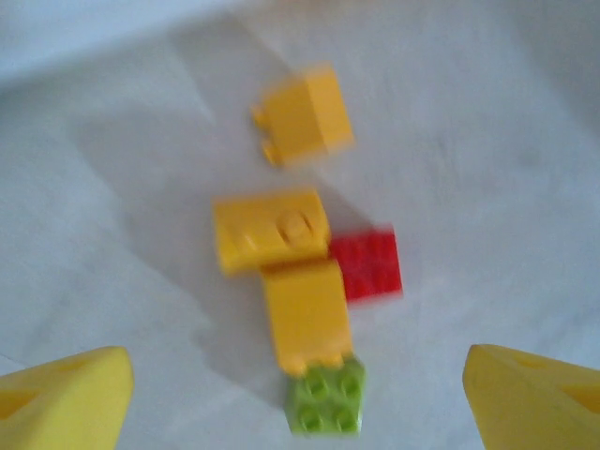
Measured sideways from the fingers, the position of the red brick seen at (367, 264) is 1.3 inches right.
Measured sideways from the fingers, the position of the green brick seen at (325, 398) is 0.5 inches right.
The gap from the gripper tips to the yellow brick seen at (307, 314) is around 2.2 inches.
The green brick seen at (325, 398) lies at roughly 6.5 inches from the camera.
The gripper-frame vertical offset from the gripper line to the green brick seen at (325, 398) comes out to 2.7 inches down.
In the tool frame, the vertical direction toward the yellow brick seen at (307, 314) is down.
